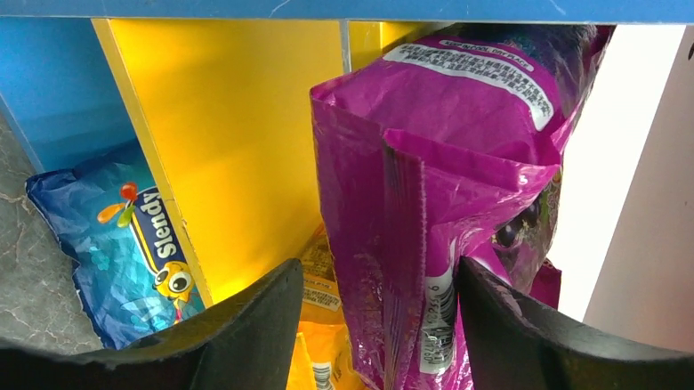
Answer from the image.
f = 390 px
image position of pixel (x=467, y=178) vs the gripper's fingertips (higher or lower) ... higher
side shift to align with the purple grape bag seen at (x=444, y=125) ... 0.018 m right
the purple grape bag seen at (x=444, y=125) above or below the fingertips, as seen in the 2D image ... above
